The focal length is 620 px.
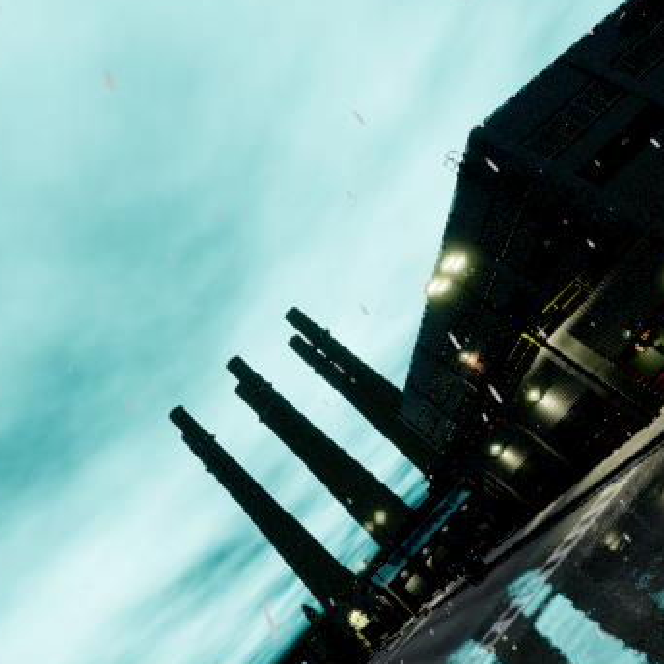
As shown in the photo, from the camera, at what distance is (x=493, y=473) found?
4155 centimetres

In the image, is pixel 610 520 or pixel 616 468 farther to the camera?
pixel 616 468

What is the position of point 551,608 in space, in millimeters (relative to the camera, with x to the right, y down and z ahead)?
(5284, 6864, 16523)

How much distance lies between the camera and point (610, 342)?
28305mm

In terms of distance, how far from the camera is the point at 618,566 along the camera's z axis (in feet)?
46.0

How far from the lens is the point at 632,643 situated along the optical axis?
32.0ft

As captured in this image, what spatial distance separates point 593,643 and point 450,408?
48.4 meters

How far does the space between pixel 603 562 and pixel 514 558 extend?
67.0 ft

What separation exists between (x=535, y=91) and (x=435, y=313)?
1862 cm

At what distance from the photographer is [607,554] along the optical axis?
15.9 m

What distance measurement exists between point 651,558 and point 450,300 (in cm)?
3537

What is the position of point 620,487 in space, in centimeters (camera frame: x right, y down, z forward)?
(935, 511, 2226)

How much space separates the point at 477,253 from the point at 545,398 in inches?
490

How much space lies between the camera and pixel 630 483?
2116cm

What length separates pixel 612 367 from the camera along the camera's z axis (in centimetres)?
2748

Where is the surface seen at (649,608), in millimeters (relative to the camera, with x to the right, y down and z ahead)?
(4707, 4184, 10289)

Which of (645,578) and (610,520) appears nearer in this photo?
(645,578)

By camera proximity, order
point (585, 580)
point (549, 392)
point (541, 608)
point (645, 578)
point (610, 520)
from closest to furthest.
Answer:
point (645, 578) < point (585, 580) < point (541, 608) < point (610, 520) < point (549, 392)

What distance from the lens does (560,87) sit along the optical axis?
36.1 m

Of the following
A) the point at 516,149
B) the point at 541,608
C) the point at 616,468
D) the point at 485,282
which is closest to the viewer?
the point at 541,608

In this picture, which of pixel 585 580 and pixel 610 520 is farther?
pixel 610 520

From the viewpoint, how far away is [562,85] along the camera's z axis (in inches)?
1426

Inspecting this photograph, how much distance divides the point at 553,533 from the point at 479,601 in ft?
23.1
